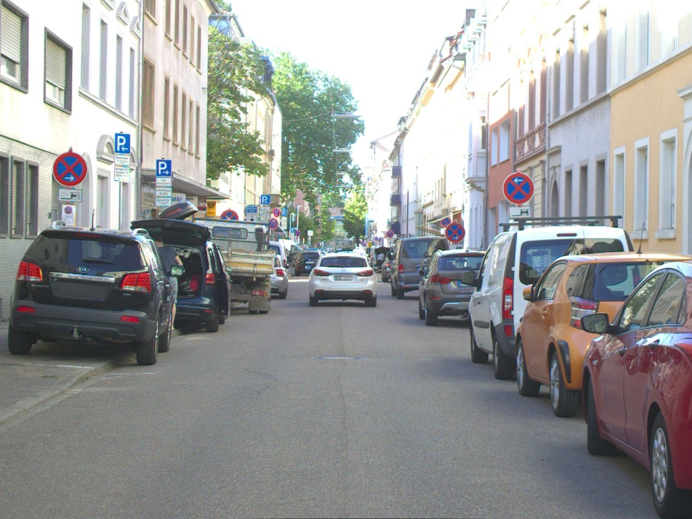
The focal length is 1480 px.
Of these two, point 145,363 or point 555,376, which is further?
point 145,363

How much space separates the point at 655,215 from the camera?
29.2 metres

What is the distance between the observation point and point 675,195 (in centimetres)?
2693

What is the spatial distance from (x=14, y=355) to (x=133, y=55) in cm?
2364

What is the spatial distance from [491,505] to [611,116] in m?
26.1

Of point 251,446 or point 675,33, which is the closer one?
point 251,446

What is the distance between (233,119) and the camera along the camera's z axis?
253ft

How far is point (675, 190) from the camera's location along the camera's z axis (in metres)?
26.9

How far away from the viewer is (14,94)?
2633cm

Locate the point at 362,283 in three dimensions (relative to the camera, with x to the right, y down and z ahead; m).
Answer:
(0.43, 0.62, 38.79)

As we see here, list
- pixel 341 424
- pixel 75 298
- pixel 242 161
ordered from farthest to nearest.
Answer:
1. pixel 242 161
2. pixel 75 298
3. pixel 341 424

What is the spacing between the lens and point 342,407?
1389 cm

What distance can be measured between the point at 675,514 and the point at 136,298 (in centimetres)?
1115

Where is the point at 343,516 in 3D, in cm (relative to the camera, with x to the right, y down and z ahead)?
(-1, 142, 826)

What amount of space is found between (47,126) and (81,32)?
4.36m

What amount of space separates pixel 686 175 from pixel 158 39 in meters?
23.1

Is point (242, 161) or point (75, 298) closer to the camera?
point (75, 298)

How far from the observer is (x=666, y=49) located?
27867 millimetres

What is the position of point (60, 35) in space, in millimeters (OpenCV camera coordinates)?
(-5823, -4526, 30222)

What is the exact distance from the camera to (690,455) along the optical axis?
7876mm

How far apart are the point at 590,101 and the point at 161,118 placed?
15.5 m

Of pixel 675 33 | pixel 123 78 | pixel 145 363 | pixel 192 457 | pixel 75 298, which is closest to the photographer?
pixel 192 457

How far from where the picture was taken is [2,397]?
14412mm
